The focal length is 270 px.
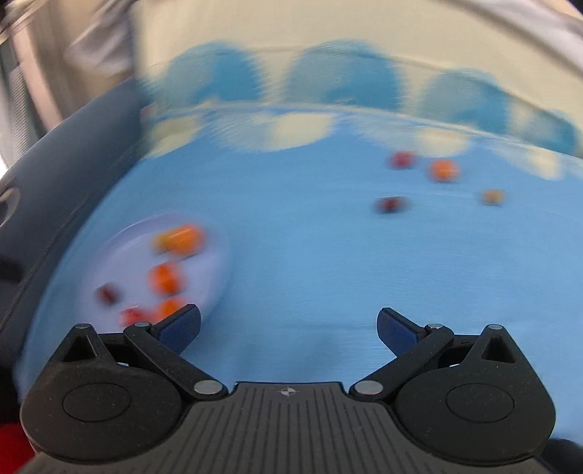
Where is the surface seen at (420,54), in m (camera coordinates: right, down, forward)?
(0.273, -0.400, 0.419)

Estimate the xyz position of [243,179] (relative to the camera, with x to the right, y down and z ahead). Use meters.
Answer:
(-0.071, -0.102, 0.409)

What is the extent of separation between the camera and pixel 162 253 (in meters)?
0.32

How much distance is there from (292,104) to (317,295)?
1.476 feet

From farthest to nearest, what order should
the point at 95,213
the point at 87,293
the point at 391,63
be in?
the point at 391,63 > the point at 95,213 > the point at 87,293

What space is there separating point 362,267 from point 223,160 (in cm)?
30.7

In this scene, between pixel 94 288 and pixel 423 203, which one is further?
pixel 423 203

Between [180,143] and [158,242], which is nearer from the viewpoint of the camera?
[158,242]

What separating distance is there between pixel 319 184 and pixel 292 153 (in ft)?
0.33

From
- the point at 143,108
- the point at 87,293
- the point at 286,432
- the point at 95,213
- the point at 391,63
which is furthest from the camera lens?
the point at 143,108

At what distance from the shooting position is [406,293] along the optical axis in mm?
257

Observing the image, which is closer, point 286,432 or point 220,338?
point 286,432

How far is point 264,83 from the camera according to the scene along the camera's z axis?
51.4 centimetres

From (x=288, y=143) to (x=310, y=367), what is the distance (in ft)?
1.24

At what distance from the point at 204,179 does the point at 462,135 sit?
1.669 feet

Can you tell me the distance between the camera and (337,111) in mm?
519

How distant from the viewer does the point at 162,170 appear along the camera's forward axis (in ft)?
1.51

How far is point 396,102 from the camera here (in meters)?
0.50

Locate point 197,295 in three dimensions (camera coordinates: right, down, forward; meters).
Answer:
(-0.097, 0.053, 0.270)

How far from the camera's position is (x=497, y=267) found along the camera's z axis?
257 mm

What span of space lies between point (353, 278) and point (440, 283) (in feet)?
0.32

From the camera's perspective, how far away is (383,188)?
36.4 centimetres

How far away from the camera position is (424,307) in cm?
24.4
